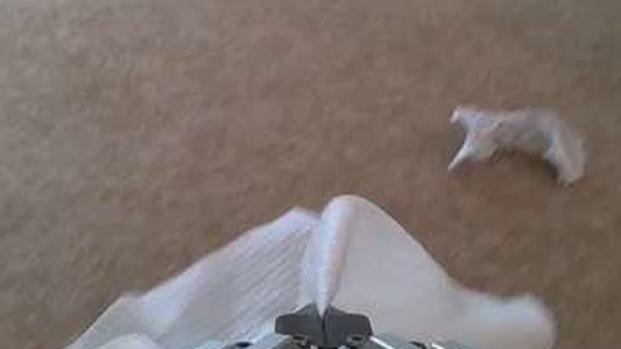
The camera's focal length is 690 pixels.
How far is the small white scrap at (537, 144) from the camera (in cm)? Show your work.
Real span ≈ 6.3 cm
Opposite edges: (462, 135), (584, 151)
Span in the image = √((584 − 462)² + (151 − 135)²) = 123 px
Depth = focal length × real span ÷ span in the image = 690 × 6.3 ÷ 123 = 35.3 cm
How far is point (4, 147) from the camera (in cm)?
35.9
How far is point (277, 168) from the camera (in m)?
0.354
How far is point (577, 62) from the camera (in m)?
0.453
